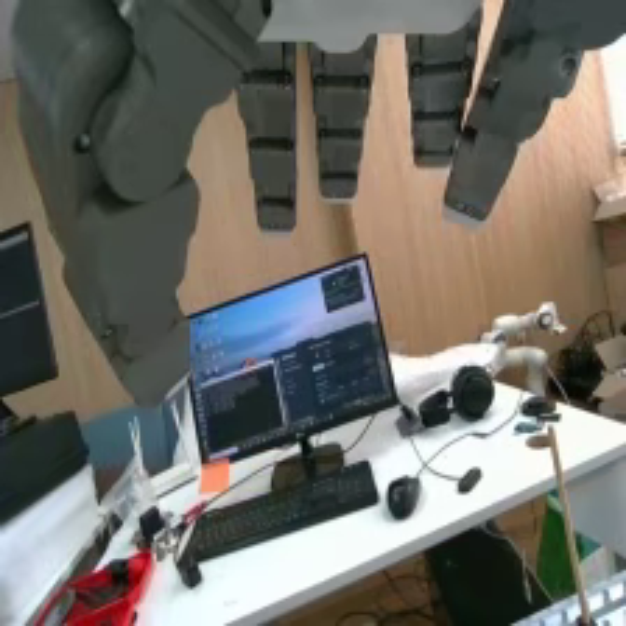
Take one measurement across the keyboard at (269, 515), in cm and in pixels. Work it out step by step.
Real span ≈ 42.5 cm
Opposite edges: (192, 541), (372, 482)
Span in the image = √((372 - 192)² + (541 - 482)²) = 189 px
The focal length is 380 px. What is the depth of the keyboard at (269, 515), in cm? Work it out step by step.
Depth = focal length · real span / span in the image = 380 · 42.5 / 189 = 85.4 cm
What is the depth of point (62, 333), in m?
2.633
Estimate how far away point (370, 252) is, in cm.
265.8
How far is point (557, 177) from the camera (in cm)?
295.7
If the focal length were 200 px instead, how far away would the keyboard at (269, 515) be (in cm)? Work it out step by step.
Depth = focal length · real span / span in the image = 200 · 42.5 / 189 = 45.0 cm
